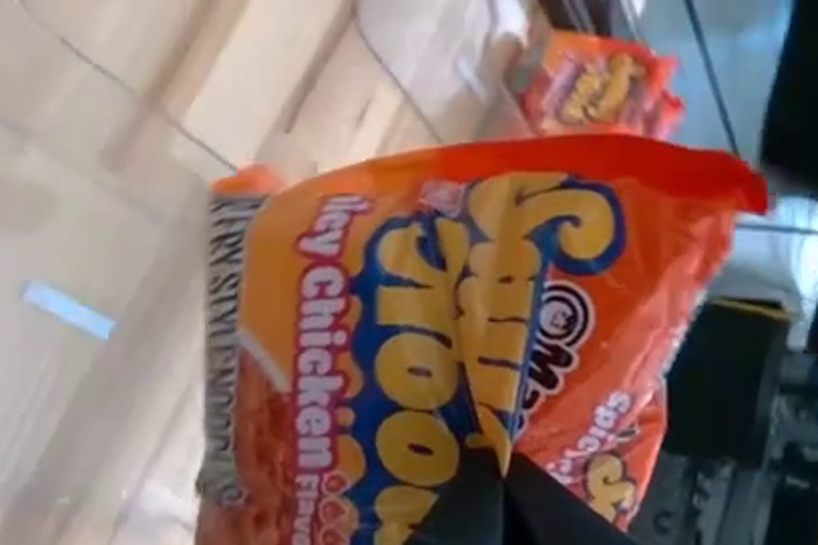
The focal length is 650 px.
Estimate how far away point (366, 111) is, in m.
0.416
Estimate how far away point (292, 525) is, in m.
0.128
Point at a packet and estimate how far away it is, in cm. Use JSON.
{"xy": [587, 79], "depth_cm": 47.9}
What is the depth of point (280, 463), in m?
0.131
